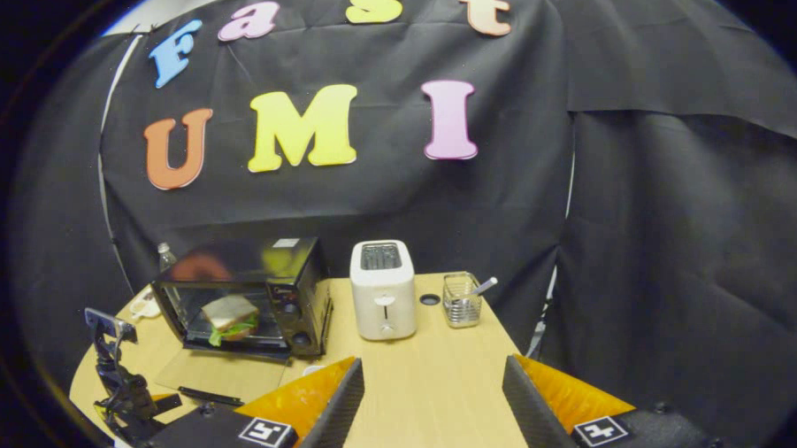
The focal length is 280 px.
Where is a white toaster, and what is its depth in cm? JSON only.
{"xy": [381, 273], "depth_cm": 52.8}
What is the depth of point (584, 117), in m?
0.745
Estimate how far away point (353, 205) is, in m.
0.807
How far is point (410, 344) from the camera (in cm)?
55.8
